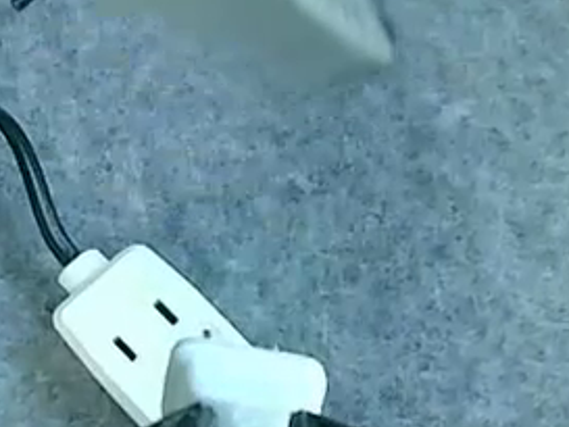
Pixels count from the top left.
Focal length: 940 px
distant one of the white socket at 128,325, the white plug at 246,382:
The white socket
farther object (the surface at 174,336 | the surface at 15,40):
The surface at 15,40
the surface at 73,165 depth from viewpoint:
9in
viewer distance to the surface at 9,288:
9in
